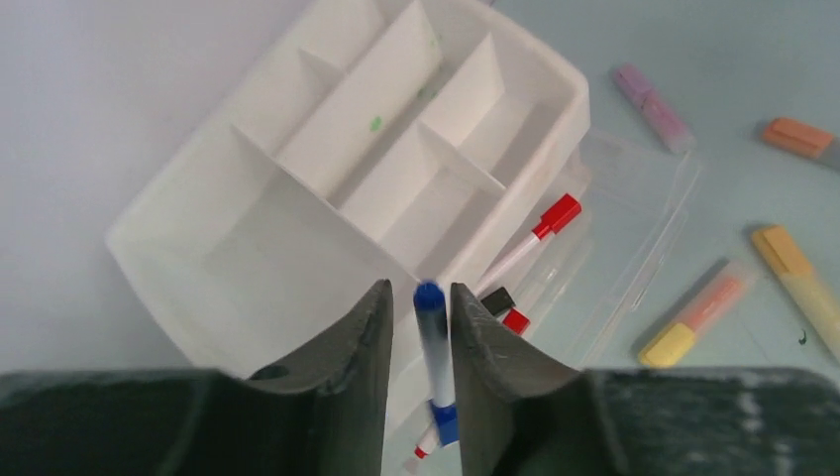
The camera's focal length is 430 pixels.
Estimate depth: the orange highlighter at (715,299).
Roughly 34cm.
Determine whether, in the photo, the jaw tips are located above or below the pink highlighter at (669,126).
The jaw tips appear below the pink highlighter at (669,126) in the photo.
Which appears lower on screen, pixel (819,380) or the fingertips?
Pixel (819,380) is lower in the image.
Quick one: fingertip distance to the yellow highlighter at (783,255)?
About 34cm straight-line.
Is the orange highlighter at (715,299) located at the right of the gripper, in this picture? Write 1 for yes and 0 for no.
1
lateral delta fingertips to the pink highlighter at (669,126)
24cm to the right, more or less.
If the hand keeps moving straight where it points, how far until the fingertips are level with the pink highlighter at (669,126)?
27cm from the fingertips.
